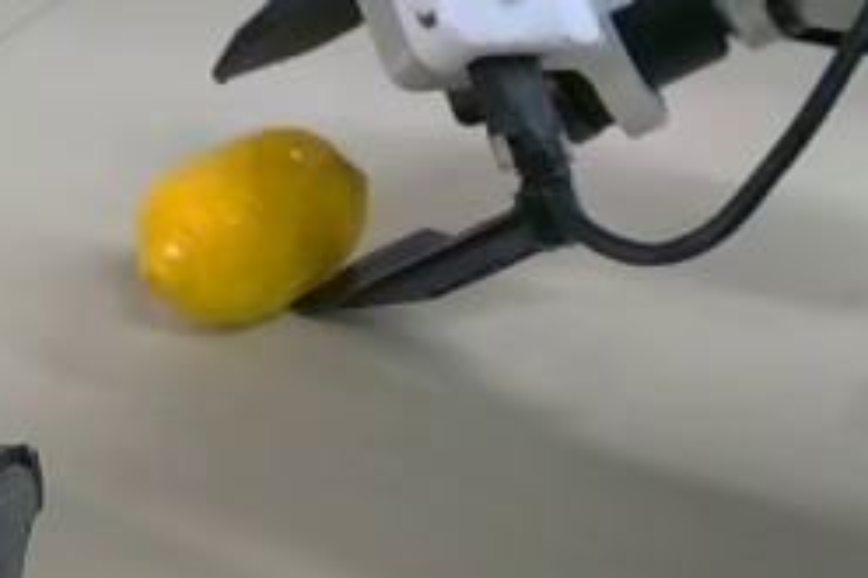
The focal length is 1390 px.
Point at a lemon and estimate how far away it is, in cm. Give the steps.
Pixel: (253, 229)
Opposite edges: (142, 282), (361, 173)
Size in the image = √((361 − 142)² + (282 − 173)²) = 245 px
True size ≈ 6.9 cm
Distance from the camera = focal length × true size ÷ size in the image = 1390 × 6.9 ÷ 245 = 39.1 cm
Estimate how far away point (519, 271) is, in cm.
42.4
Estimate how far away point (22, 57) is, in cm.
52.6
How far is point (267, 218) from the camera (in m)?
0.371
